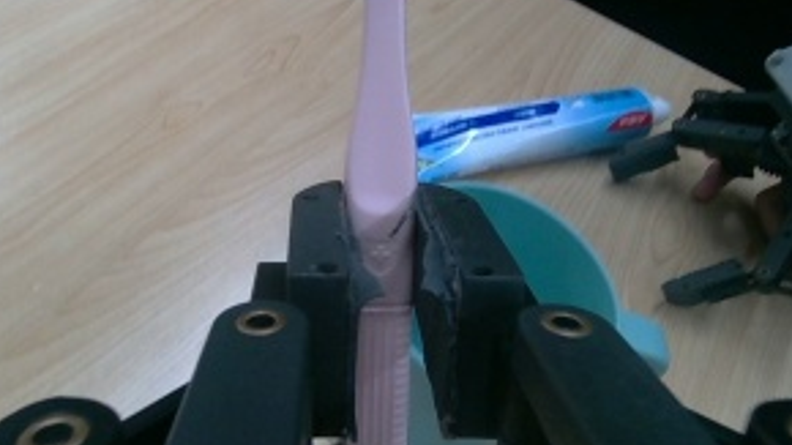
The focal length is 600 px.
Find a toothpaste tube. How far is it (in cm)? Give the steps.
Location: (479, 140)
Opposite edges: (538, 101), (545, 161)
Size in pixels = √((545 − 538)² + (161 − 101)²) = 60 px
Physical size ≈ 3.8 cm
Depth = focal length × physical size ÷ size in pixels = 600 × 3.8 ÷ 60 = 38.0 cm
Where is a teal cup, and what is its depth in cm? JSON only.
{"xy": [561, 263], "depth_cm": 23.0}
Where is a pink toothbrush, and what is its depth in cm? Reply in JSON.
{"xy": [383, 154], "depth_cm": 9.4}
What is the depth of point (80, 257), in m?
0.290
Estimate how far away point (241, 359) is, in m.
0.069
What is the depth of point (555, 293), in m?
0.235
